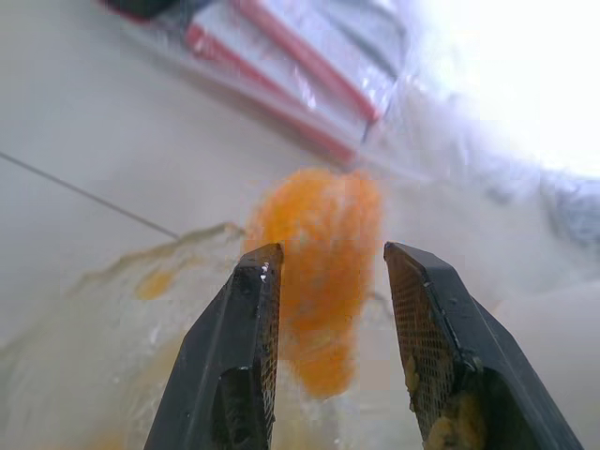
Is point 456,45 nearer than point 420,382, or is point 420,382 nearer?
point 420,382

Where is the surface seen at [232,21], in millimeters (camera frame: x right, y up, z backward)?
(-45, 145, -258)

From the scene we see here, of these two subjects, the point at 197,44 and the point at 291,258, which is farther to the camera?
the point at 197,44

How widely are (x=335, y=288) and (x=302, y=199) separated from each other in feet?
0.091

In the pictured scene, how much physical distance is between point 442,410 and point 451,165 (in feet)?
1.238

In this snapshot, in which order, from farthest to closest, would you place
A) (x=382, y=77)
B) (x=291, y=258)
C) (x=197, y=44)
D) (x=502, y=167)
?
(x=502, y=167)
(x=382, y=77)
(x=197, y=44)
(x=291, y=258)

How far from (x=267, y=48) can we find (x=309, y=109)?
0.053 m

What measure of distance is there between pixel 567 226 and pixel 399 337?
51.1 centimetres

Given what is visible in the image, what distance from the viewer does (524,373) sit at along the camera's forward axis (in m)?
0.058

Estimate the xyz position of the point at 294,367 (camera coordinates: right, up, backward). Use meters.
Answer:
(-0.001, -0.043, -0.113)

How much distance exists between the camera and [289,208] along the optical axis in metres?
0.108

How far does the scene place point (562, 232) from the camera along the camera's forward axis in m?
0.477

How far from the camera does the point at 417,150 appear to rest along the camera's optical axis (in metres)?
0.385

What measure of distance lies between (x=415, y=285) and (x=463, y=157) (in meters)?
0.382

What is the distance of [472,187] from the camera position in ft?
1.366

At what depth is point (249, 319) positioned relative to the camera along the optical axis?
0.066 m

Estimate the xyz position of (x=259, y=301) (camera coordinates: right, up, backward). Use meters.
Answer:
(-0.007, -0.014, -0.070)

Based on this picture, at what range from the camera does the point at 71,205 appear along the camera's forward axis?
18.3 centimetres

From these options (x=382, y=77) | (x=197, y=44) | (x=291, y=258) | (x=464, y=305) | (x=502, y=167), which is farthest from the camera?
(x=502, y=167)

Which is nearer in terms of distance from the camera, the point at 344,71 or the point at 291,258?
the point at 291,258

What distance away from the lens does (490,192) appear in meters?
0.437

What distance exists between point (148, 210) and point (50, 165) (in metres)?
0.054

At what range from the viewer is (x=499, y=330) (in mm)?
64
